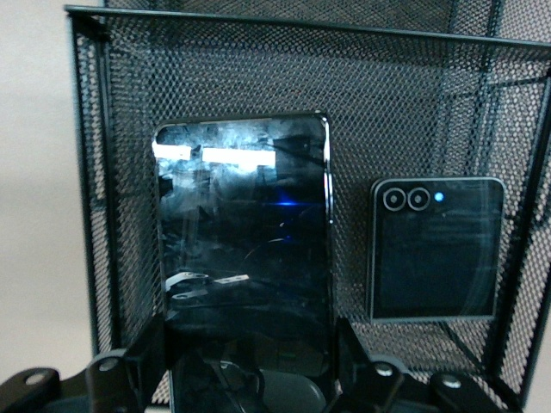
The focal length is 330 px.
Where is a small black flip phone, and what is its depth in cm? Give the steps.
Location: (436, 250)
Edges: (436, 178), (436, 320)
Size in pixels = 320 − 178 = 142 px
Actual size ≈ 8.0 cm
Depth = focal length × actual size ÷ size in pixels = 330 × 8.0 ÷ 142 = 18.6 cm
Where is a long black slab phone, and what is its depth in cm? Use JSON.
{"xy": [242, 250], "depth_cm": 13.9}
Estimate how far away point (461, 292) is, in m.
0.185
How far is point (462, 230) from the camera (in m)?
0.179
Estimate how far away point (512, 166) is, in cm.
20.4
